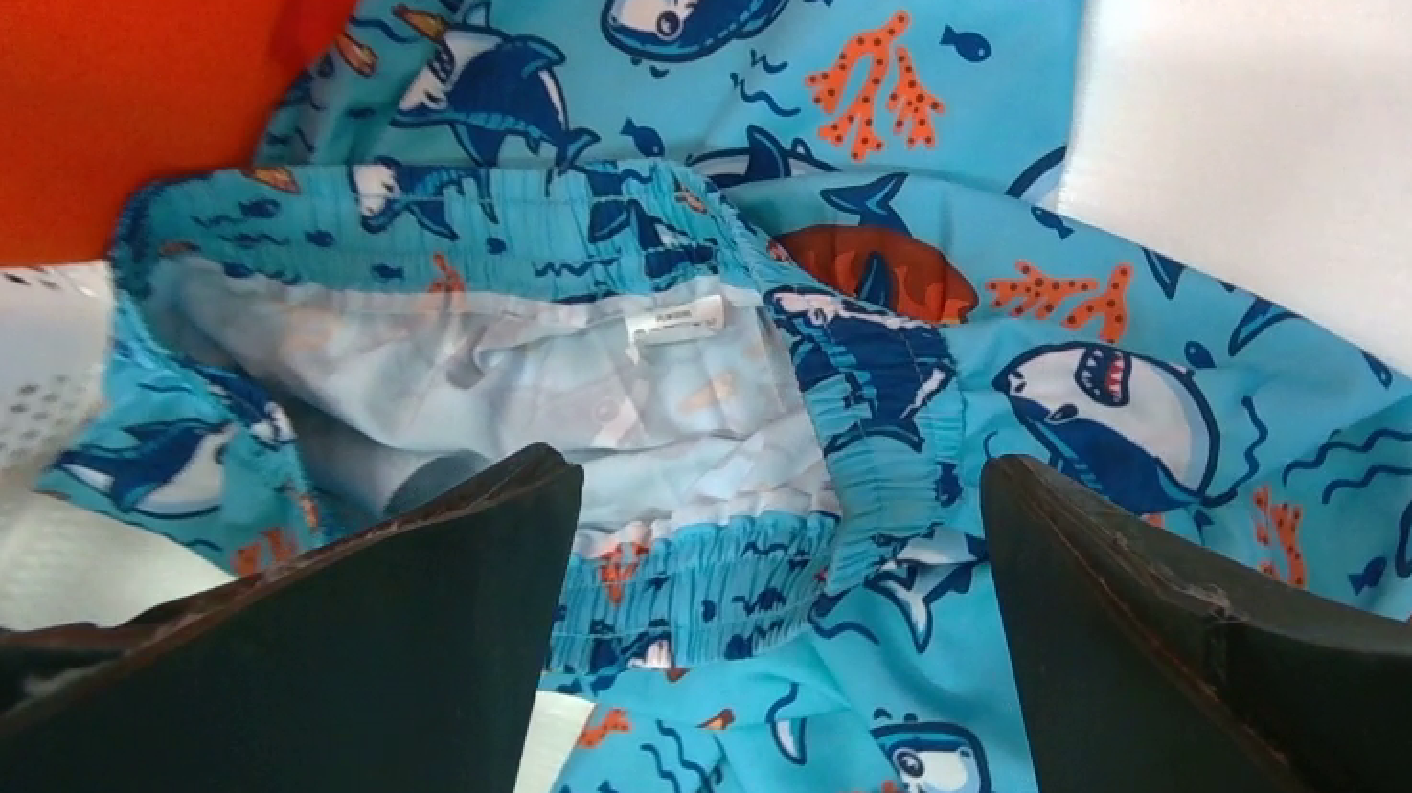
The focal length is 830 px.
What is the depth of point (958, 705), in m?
0.232
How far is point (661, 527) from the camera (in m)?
0.281
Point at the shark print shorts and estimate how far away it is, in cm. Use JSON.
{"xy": [585, 232], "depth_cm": 26.8}
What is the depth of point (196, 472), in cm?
31.5
